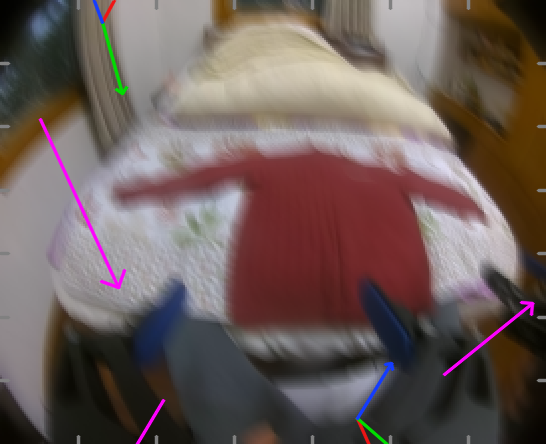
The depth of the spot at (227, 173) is 23.0 inches.
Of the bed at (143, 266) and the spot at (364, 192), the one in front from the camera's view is the bed at (143, 266).
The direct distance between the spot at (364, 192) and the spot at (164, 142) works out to 30.1 inches.
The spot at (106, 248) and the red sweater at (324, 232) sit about 20.8 inches from each other.
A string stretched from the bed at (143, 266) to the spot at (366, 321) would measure 19.2 inches.
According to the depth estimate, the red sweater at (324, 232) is 17.9 inches from the camera.
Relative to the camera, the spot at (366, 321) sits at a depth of 14.4 inches.
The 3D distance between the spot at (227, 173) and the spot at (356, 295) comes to 18.3 inches.
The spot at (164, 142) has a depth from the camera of 28.3 inches.
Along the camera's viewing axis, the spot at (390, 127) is 34.3 inches out.
